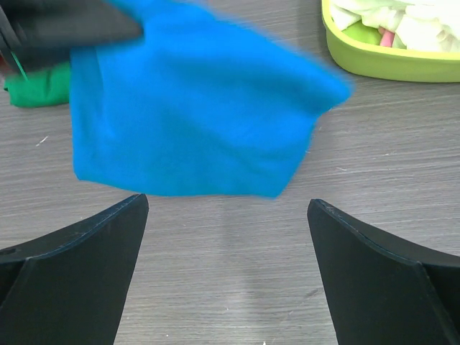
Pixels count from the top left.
Input: The soft bright blue cotton t-shirt @ column 198, row 107, relative to the gripper: left side or right side?
Output: Left.
Input: In this wrist-cam shot, is the lime-green basket @ column 363, row 59 on the left or the right side of the fingers?
Output: Right.
